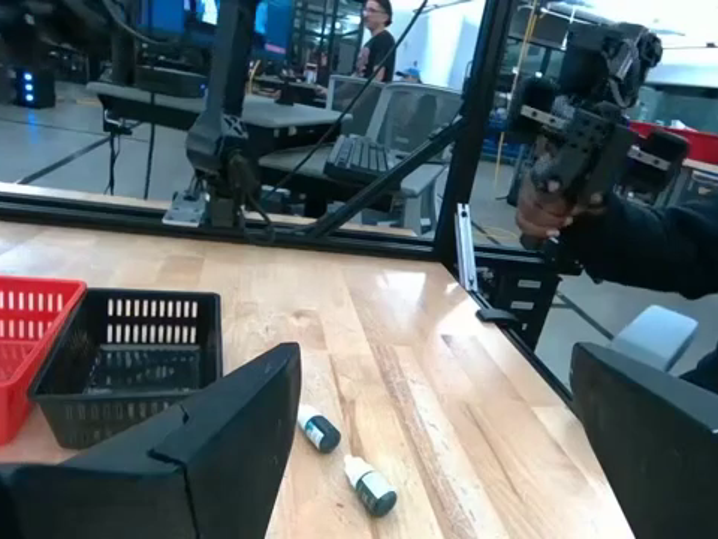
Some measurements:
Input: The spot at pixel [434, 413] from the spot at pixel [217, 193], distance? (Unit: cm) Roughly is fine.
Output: 47 cm
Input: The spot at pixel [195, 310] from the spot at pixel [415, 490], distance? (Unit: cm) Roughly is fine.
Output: 25 cm
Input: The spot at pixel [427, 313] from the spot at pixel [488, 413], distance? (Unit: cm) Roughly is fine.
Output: 20 cm
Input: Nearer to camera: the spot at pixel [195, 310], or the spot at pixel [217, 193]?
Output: The spot at pixel [195, 310]
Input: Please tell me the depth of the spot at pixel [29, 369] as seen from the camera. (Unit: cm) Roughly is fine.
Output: 32 cm
